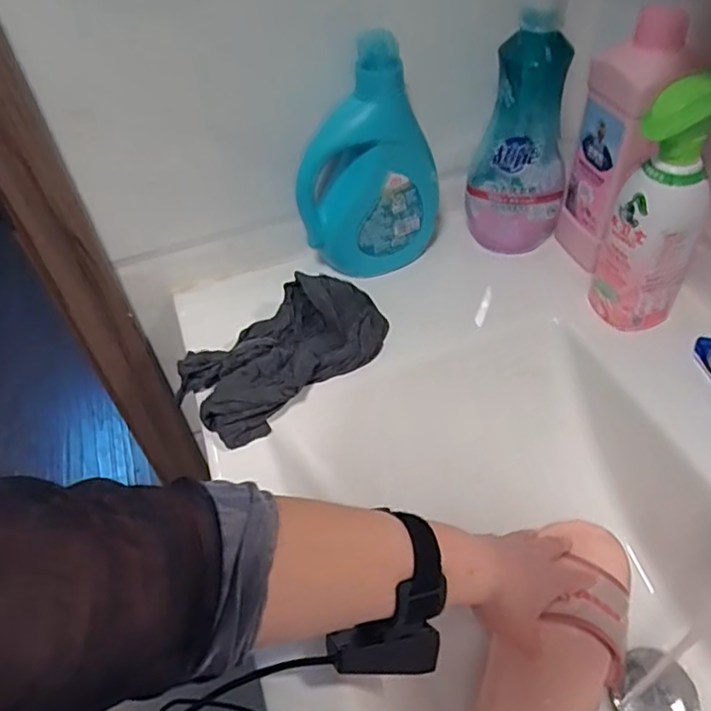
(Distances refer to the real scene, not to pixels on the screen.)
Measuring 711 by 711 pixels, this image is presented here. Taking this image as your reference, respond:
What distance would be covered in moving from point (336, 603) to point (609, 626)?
0.293 meters

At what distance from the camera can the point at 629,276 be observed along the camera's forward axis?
0.554 meters

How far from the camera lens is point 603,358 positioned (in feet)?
2.058

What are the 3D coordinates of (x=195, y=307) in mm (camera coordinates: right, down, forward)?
(-183, -55, 694)

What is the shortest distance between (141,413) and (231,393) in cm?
30.0

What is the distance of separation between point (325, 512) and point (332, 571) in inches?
1.33

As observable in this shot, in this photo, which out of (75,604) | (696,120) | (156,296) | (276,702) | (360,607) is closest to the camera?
(75,604)

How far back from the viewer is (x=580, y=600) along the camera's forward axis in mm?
503

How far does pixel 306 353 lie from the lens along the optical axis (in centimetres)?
57.4

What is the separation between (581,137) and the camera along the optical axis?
2.004 feet

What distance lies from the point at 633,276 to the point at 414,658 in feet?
1.239

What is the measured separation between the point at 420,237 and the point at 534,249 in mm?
137

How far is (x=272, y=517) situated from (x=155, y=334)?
17.94 inches

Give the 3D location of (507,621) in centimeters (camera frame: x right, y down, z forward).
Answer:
(10.7, 18.6, 42.6)

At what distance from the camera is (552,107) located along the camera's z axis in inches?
23.47

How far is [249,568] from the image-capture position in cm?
29.0

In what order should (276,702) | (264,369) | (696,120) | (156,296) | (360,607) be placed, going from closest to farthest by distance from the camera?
(360,607)
(276,702)
(696,120)
(264,369)
(156,296)

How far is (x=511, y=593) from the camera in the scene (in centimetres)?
41.0

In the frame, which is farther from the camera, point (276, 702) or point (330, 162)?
point (330, 162)

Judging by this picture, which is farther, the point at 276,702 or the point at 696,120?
the point at 696,120

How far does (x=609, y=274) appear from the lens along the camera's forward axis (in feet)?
1.904

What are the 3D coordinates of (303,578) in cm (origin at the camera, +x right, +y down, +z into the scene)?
(-2.7, 11.7, 31.8)

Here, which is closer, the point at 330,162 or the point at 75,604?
the point at 75,604
